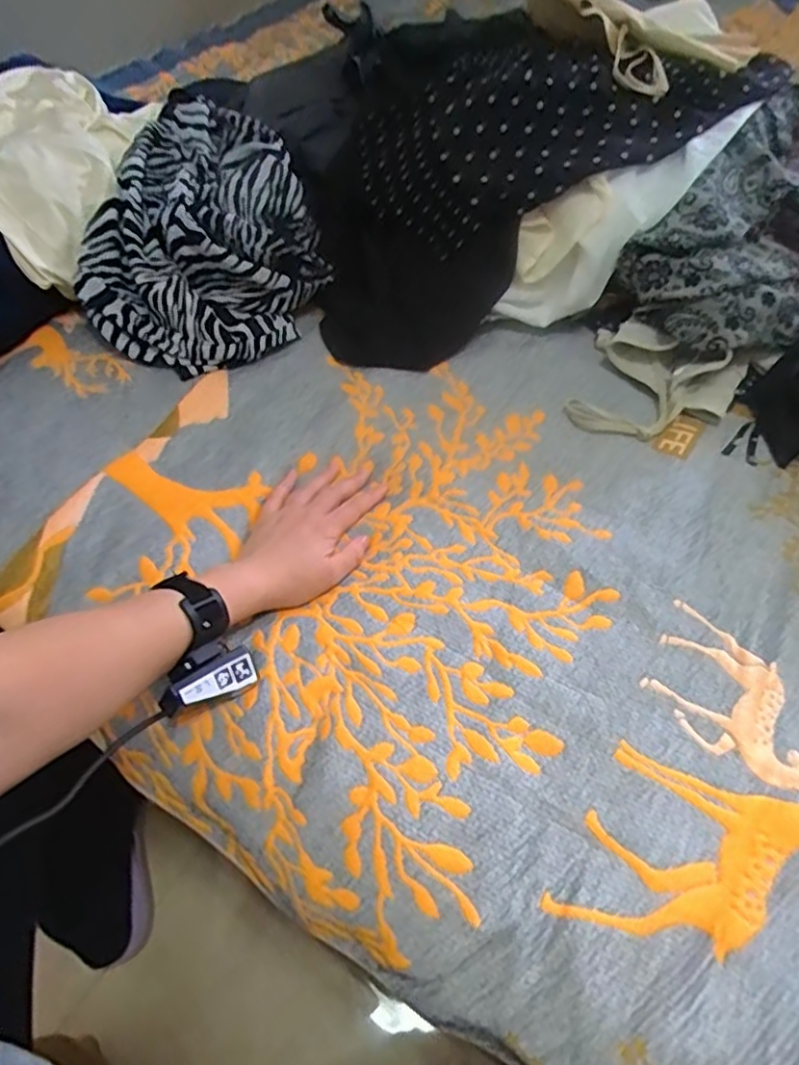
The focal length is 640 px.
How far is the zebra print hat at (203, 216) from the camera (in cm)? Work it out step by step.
Endpoints: (260, 121), (133, 361)
True size: about 30.2 cm
Size in pixels = sqrt((260 - 133)^2 + (361 - 121)^2) = 272 px
Distance = focal length * true size / size in pixels = 640 * 30.2 / 272 = 71.1 cm
